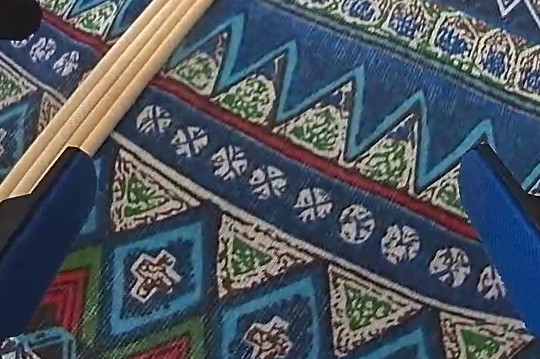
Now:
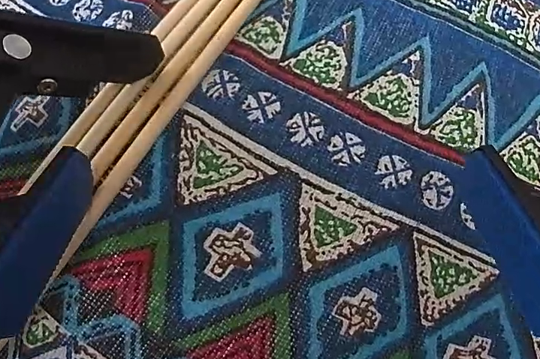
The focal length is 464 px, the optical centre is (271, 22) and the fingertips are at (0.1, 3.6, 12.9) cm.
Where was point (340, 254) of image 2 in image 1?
[254, 283]
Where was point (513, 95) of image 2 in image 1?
[451, 123]
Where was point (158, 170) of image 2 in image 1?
[95, 199]
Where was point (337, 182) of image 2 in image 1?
[256, 215]
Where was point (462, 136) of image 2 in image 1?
[389, 169]
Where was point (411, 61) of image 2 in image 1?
[342, 92]
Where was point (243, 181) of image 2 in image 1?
[168, 211]
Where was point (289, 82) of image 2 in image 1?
[217, 117]
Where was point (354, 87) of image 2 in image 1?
[280, 121]
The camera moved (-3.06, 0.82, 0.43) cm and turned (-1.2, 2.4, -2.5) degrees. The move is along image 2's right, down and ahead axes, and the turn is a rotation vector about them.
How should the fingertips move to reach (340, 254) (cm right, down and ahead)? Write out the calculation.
Match in image 1: (254, 283)
Lens distortion: too large to triangulate
Depth ~ 11.0 cm
Right of the camera ~ 1.8 cm
Down from the camera ~ 6.1 cm
Offset = (right, down, depth) - fingertips = (1.8, 6.1, 11.0) - (0.1, 3.6, 12.9) = (1.7, 2.5, -1.9) cm
Between the fingers? no
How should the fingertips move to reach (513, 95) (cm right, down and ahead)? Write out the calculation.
Match in image 1: (451, 123)
Lens distortion: too large to triangulate
Depth ~ 14.2 cm
Right of the camera ~ 8.3 cm
Down from the camera ~ 2.5 cm
Offset = (right, down, depth) - fingertips = (8.3, 2.5, 14.2) - (0.1, 3.6, 12.9) = (8.2, -1.1, 1.3) cm
Between the fingers? no
